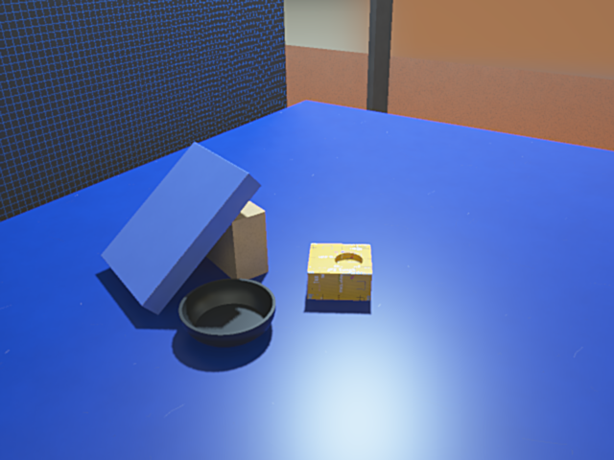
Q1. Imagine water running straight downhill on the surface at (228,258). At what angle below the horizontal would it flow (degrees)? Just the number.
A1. 90

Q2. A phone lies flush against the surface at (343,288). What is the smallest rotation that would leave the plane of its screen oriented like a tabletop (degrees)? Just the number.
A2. 90

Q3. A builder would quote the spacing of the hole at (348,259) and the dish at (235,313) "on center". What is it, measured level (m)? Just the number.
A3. 0.134

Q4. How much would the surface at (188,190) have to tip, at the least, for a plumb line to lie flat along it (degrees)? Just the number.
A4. 51

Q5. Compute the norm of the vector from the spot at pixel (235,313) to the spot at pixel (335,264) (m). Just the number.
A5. 0.111

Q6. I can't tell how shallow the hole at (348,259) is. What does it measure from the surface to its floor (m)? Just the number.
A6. 0.006

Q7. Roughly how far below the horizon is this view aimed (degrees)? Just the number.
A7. 28

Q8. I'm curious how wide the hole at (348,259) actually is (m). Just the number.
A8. 0.030

